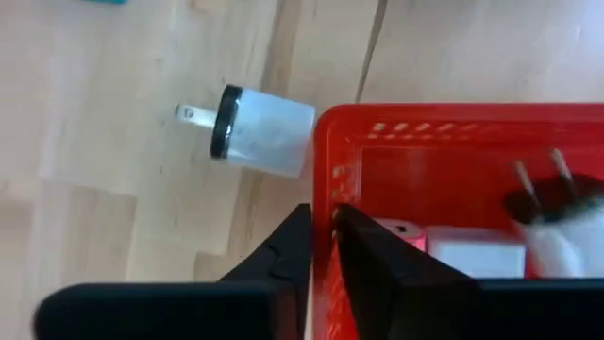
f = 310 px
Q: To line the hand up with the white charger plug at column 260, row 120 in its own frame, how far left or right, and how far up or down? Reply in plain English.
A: It's 0.025 m to the left and 0.032 m up in the gripper's frame.
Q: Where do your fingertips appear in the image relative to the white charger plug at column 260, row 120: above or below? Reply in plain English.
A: In the image, the fingertips are below the white charger plug at column 260, row 120.
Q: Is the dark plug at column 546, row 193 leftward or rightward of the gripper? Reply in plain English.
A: Right for the dark plug at column 546, row 193.
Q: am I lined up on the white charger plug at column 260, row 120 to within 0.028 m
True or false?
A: false
